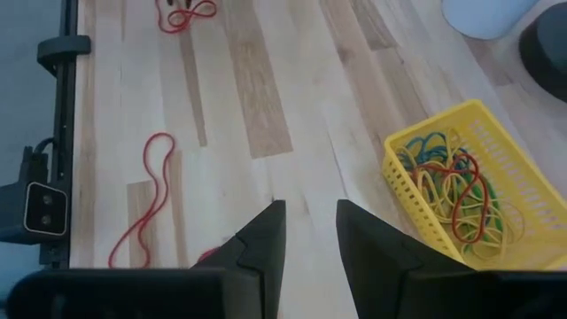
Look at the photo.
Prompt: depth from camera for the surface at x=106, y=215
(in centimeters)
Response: Approx. 28.4 cm.

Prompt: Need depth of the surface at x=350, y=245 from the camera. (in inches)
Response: Approx. 3.5 in.

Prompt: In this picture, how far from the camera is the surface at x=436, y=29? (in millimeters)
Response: Approx. 389 mm.

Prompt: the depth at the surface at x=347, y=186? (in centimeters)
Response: Approx. 30.4 cm.

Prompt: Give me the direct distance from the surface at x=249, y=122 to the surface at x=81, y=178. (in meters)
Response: Approx. 0.184 m.

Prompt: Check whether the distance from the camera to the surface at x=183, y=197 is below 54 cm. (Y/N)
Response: Y.

